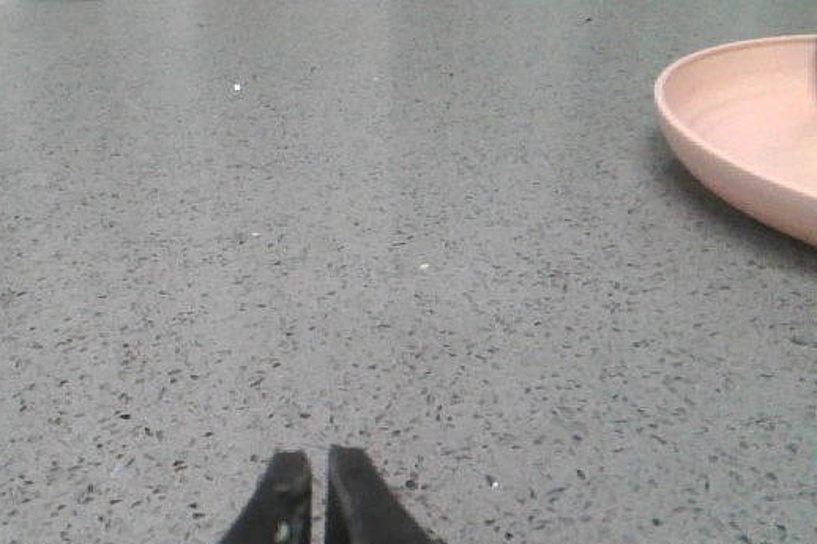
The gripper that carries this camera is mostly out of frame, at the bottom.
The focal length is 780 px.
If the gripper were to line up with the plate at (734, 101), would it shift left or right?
right
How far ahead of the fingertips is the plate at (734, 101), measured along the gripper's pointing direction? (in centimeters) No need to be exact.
26
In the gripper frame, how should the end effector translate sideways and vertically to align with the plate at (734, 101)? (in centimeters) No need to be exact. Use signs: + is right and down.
[19, -4]
